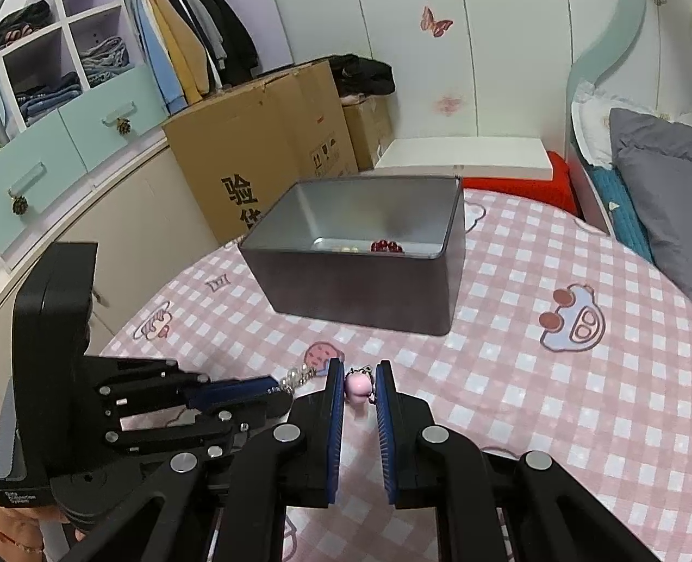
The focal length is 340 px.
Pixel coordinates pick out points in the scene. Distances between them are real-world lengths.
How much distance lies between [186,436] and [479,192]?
32.3 cm

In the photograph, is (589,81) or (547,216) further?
(589,81)

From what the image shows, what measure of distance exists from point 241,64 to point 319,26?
13.82 inches

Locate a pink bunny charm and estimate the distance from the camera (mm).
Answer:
(358, 388), 124 mm

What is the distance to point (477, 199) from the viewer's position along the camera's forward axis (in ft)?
1.006

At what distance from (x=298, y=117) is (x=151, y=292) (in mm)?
676

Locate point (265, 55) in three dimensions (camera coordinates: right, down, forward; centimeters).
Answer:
(-34.8, -95.6, 116.8)

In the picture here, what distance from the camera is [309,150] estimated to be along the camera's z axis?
0.819m

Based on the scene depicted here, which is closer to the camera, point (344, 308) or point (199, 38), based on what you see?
point (344, 308)

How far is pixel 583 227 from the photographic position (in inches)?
9.76

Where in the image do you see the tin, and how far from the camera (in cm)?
(358, 280), 20.0 cm

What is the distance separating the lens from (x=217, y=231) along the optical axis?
43.05 inches

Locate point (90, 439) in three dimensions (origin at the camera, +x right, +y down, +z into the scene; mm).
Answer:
(-116, 70, 106)

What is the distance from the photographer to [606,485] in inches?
4.29

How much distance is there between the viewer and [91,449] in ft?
0.330

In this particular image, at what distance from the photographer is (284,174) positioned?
825 millimetres

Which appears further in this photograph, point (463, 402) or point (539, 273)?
point (539, 273)

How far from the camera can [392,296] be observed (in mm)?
200

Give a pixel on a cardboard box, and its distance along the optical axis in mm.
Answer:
(259, 149), 788 mm

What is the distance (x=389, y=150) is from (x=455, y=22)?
0.598 meters
